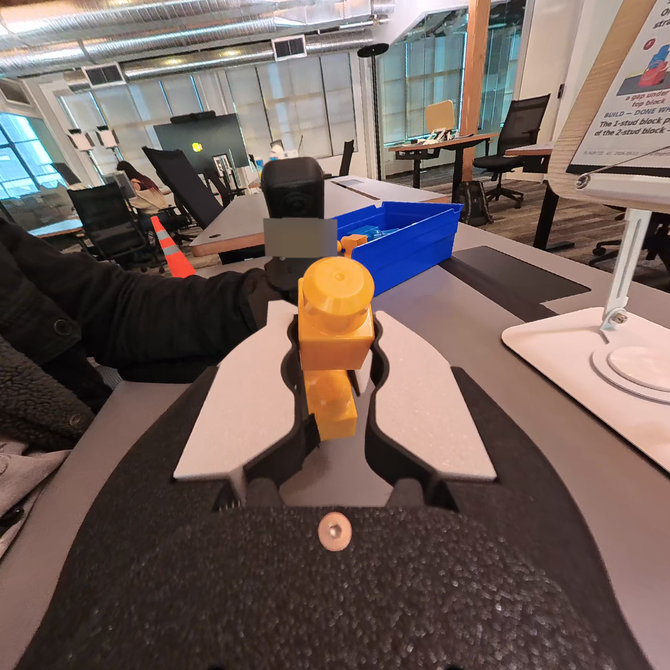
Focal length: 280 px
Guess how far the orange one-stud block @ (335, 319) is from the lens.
0.10 m
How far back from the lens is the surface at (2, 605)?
0.19 m
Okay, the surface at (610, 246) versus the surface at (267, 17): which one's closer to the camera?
the surface at (610, 246)
